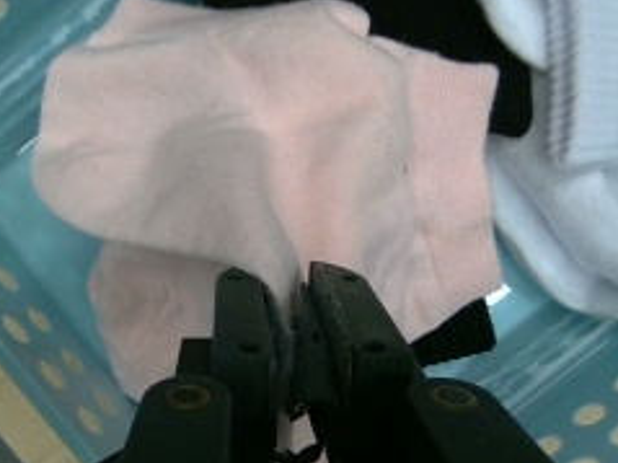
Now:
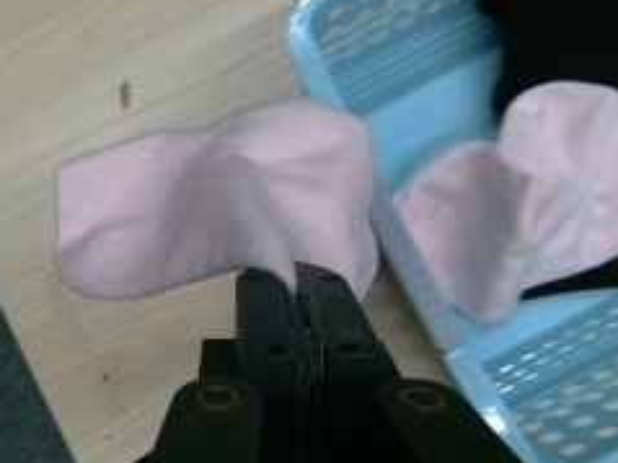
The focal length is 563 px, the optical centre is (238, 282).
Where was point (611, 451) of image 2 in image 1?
out of view
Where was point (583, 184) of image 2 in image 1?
[372, 213]
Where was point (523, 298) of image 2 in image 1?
hidden
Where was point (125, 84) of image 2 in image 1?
out of view
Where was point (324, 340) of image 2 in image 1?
on the gripper
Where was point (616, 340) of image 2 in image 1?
hidden
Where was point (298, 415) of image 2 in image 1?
on the gripper
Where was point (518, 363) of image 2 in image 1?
out of view
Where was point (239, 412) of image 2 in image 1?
on the gripper
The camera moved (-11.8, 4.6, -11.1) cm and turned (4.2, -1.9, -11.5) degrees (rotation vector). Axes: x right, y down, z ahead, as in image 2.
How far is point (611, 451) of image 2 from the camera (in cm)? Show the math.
Match in image 1: out of view, so can't triangulate
Depth ~ 20.8 cm
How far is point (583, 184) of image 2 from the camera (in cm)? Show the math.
Match in image 1: (372, 213)
Lens distortion: small
With the camera's turn undone = (372, 213) rotated by (-4.2, 1.9, 11.5) degrees = (398, 284)
Parallax in x = 398 - 583 = -185 px
Pixels from centre = 398 - 238 = 160 px
Depth = (focal length * move right - pixels from centre * move ahead) / parallax = (563 * (-11.8) - 160 * (-11.1)) / (-185) = (-6643.4 - (-1776)) / (-185) = -4867.4 / (-185) = 26.3 cm
